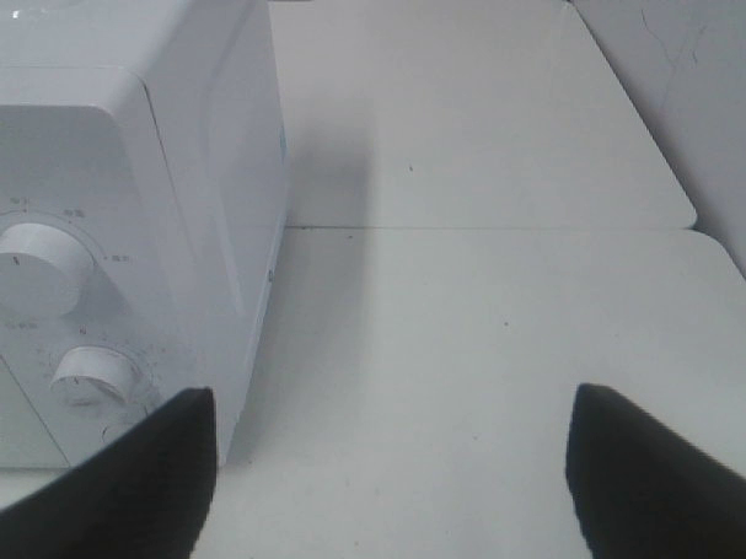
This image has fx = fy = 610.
the round button at (44, 263) horizontal offset from tool tip (millimetres)	132 left
tool tip to the round button at (44, 263) along axis (millimetres)	126
